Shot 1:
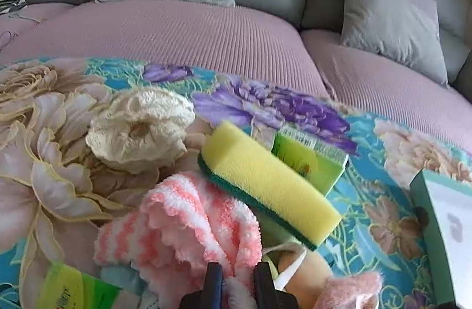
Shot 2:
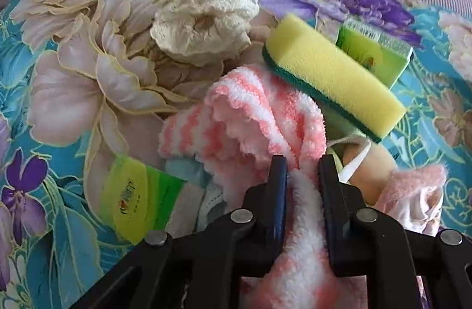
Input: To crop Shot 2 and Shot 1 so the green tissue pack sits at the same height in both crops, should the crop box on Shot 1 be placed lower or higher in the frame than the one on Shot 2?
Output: lower
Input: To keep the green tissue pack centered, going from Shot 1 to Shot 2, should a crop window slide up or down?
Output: up
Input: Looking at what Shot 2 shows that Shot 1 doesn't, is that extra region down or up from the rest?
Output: down
